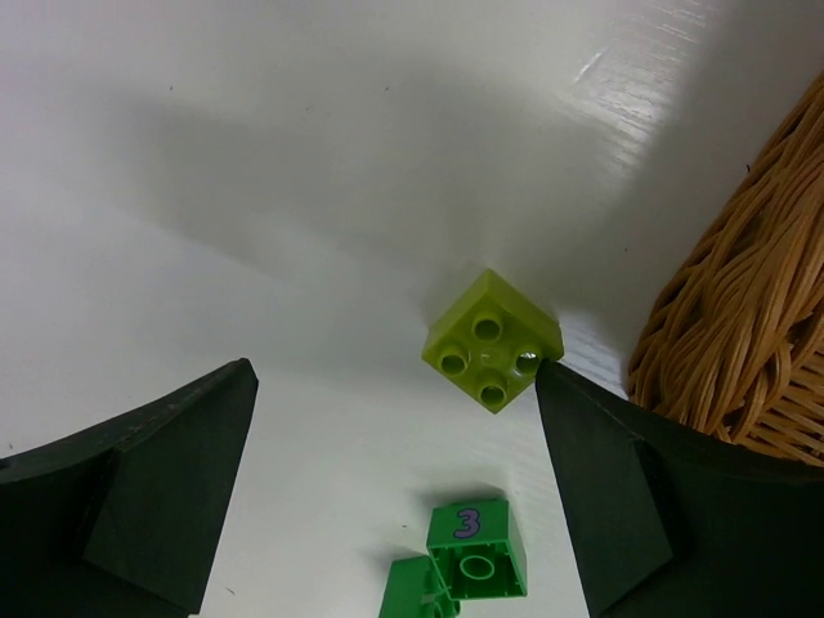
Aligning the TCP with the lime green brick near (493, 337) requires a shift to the right.
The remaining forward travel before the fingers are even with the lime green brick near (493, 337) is 8mm.
